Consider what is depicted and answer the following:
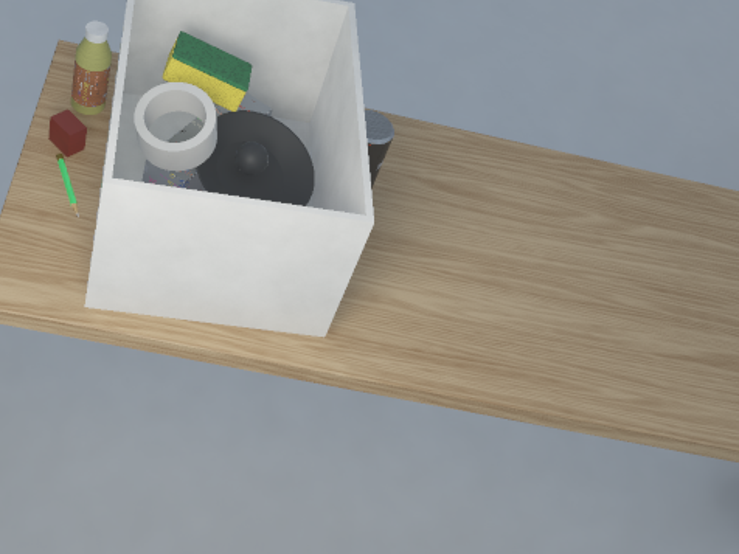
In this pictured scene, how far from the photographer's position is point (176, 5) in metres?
1.432

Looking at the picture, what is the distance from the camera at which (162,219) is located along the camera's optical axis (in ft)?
3.882

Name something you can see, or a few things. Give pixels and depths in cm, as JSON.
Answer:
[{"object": "sponge", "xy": [208, 70], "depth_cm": 135.0}, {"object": "plate", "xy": [280, 171], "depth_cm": 140.9}, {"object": "block", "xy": [67, 132], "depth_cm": 140.9}]

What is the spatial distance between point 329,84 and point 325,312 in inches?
14.03

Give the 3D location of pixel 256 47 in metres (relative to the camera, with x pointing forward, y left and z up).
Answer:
(1.496, 0.156, 0.319)

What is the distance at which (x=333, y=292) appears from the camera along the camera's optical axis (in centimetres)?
130.2

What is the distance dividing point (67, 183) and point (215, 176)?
0.204 metres

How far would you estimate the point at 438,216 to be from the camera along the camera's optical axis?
5.144 ft

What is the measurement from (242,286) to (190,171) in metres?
0.193

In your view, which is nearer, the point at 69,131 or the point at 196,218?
the point at 196,218

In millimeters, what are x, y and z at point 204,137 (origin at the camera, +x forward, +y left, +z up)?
(1296, 199, 168)

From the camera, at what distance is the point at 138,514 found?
6.923 ft

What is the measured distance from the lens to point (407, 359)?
138.7cm

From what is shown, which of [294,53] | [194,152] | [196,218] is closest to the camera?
[196,218]

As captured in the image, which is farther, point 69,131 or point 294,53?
point 294,53

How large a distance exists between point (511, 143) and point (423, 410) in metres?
0.911

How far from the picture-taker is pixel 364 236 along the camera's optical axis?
1227 mm

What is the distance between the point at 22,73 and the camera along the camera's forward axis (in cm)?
277.9
